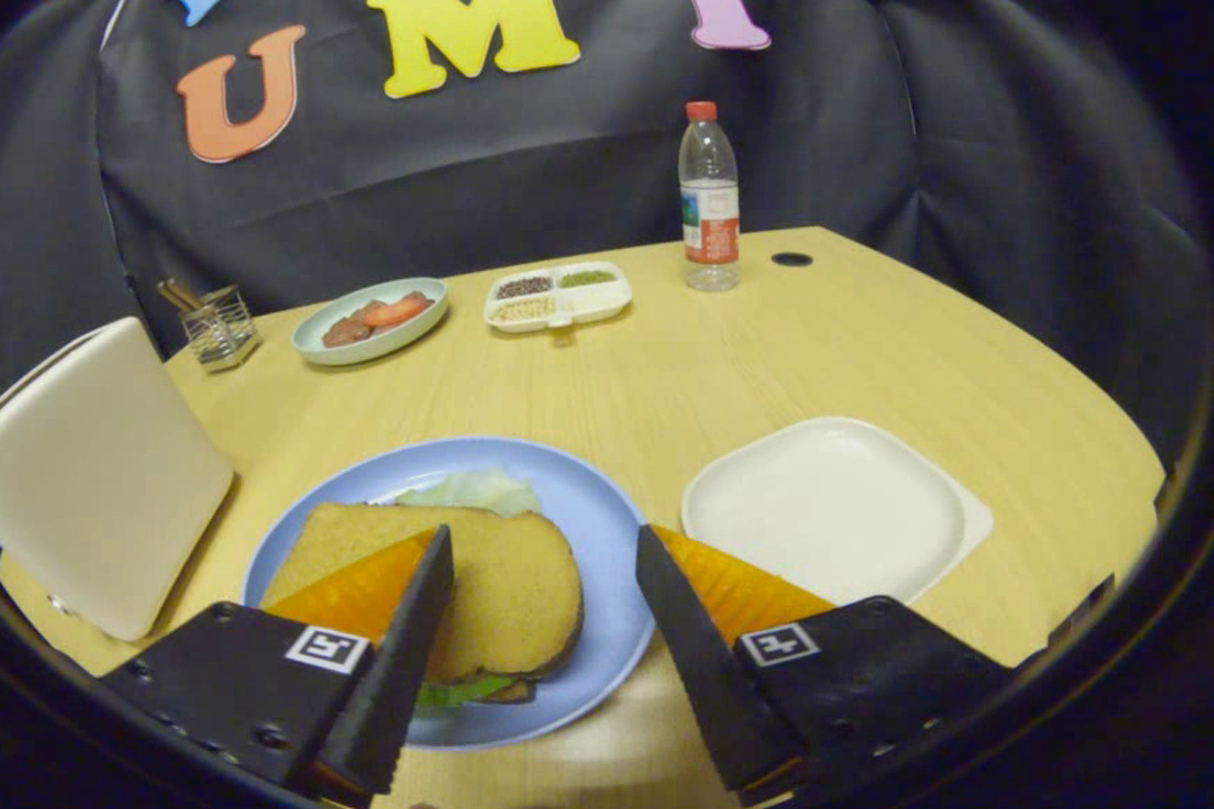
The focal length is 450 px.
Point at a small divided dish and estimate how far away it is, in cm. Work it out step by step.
Pixel: (571, 293)
Opposite edges: (484, 308), (629, 286)
Span in pixels = sqrt((629 - 484)^2 + (308 - 286)^2) = 147 px
Actual span: about 16.6 cm
Distance from the camera = focal length * actual span / span in pixels = 450 * 16.6 / 147 = 50.8 cm
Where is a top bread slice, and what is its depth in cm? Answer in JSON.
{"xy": [509, 629], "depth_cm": 11.4}
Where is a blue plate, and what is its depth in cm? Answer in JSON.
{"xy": [589, 508], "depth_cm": 19.9}
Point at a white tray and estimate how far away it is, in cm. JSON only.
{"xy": [823, 501], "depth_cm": 18.7}
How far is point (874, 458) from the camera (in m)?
0.202
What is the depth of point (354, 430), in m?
0.327
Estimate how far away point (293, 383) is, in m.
0.424
